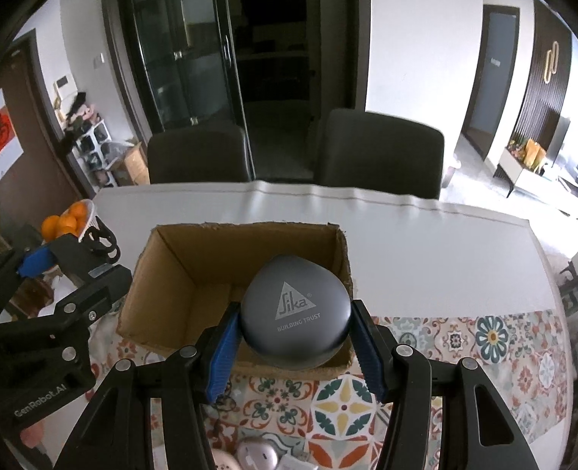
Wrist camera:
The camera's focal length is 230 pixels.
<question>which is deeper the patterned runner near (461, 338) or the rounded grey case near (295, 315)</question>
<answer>patterned runner</answer>
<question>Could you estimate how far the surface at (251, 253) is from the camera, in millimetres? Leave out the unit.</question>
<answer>279</answer>
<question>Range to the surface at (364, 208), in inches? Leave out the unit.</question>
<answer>18.8</answer>
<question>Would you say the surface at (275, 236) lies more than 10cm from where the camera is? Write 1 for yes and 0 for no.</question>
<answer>1</answer>
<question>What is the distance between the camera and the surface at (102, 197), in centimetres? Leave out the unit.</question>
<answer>61.4</answer>
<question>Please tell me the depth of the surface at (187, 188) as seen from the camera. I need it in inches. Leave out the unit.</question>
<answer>22.5</answer>
